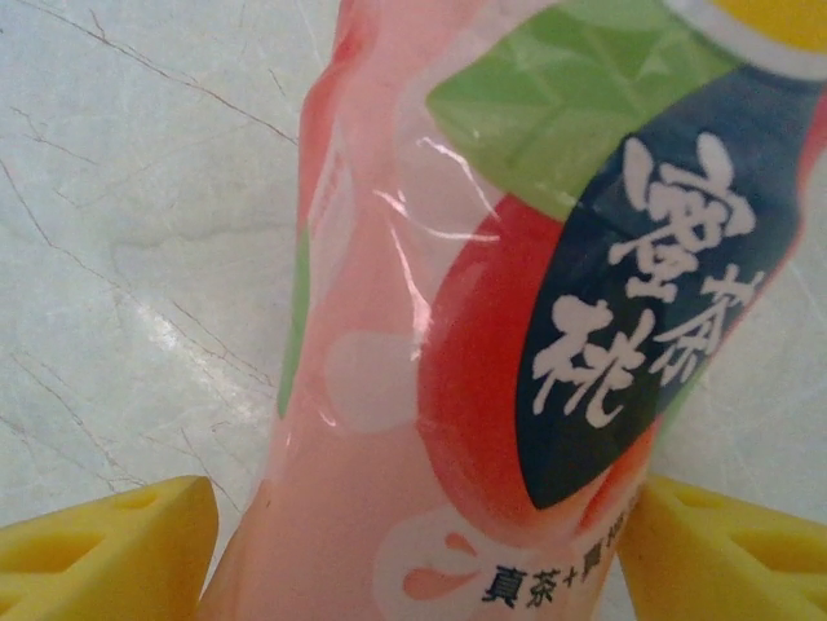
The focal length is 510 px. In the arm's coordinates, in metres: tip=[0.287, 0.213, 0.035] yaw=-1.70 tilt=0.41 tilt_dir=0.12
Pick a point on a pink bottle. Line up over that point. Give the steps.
Pink bottle: pixel (491, 388)
Spot straight below the gripper: (415, 504)
Error right in the picture ≈ 0.012 m
Error up in the picture ≈ 0.029 m
Picture right, in the arm's axes = (cos(yaw), sin(yaw)) = (cos(-1.70), sin(-1.70)) = (-0.129, -0.992)
Picture up, in the arm's axes = (-sin(yaw), cos(yaw)) = (0.992, -0.129)
Move = error right × picture right + error up × picture up = 0.012 × (-0.129, -0.992) + 0.029 × (0.992, -0.129) = (0.027, -0.016) m
Goal = tip + move = (0.287, 0.213) + (0.027, -0.016) = (0.314, 0.197) m
Length of the move = √(0.027² + (-0.016)²) = 0.031 m
Lined up to begin with (within 0.02 m)? 0.031 ≥ 0.02, so no
